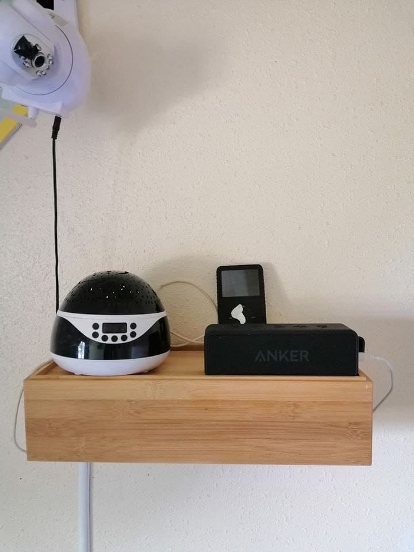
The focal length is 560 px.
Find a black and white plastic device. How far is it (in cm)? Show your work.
Location: (110, 327)
Edges: (52, 337), (165, 317)
Size in pixels = √((165 - 52)² + (337 - 317)²) = 115 px
Real size ≈ 12.3 cm
Distance from the camera = focal length × real size / size in pixels = 560 × 12.3 / 115 = 59.9 cm
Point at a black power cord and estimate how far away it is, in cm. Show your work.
Location: (55, 198)
Edges: (55, 117), (57, 310)
Size in pixels = √((57 - 55)² + (310 - 117)²) = 193 px
Real size ≈ 23.4 cm
Distance from the camera = focal length × real size / size in pixels = 560 × 23.4 / 193 = 67.9 cm
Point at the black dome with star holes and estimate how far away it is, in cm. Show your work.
Location: (112, 295)
Edges: (66, 295), (157, 296)
Size in pixels = √((157 - 66)² + (296 - 295)²) = 91 px
Real size ≈ 9.8 cm
Distance from the camera = focal length × real size / size in pixels = 560 × 9.8 / 91 = 60.3 cm
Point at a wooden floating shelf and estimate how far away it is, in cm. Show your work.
Location: (196, 417)
Edges: (27, 414), (369, 420)
Size in pixels = √((369 - 27)² + (420 - 414)²) = 342 px
Real size ≈ 35.7 cm
Distance from the camera = focal length × real size / size in pixels = 560 × 35.7 / 342 = 58.5 cm
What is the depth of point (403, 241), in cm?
70.0
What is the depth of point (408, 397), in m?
0.710
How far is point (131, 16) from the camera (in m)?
0.706
